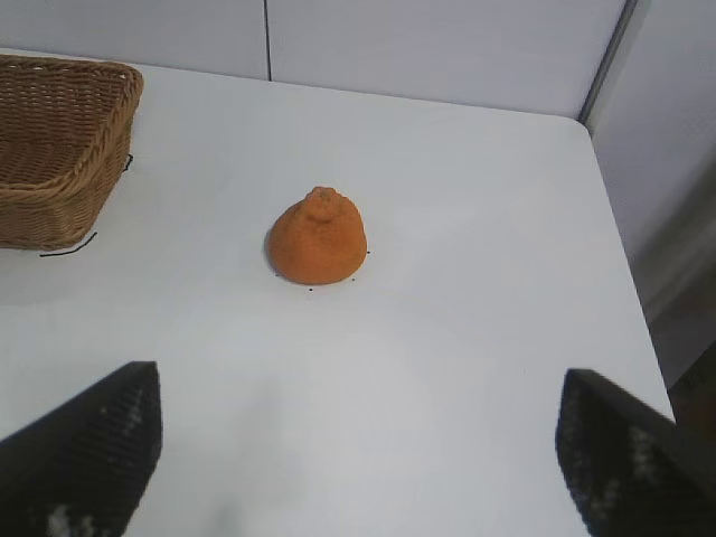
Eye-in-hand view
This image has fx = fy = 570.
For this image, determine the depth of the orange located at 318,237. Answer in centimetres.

44.5 centimetres.

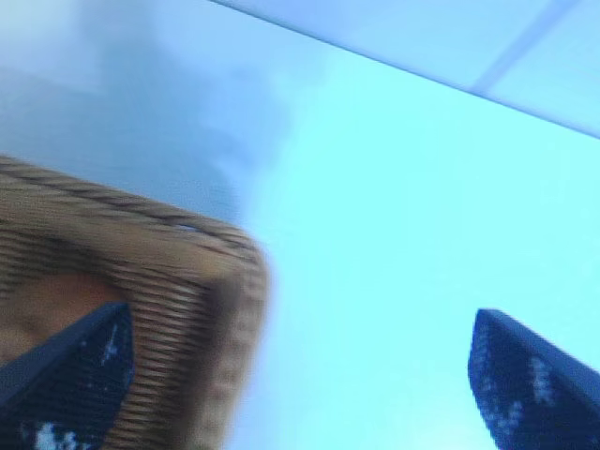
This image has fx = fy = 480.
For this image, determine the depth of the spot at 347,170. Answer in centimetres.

32.4 centimetres.

